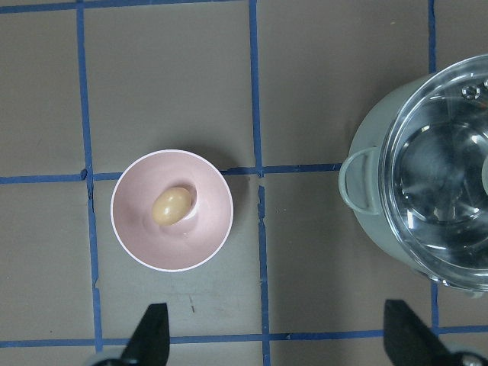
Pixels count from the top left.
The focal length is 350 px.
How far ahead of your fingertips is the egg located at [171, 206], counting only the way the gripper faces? 11.6 inches
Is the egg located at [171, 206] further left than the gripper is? yes
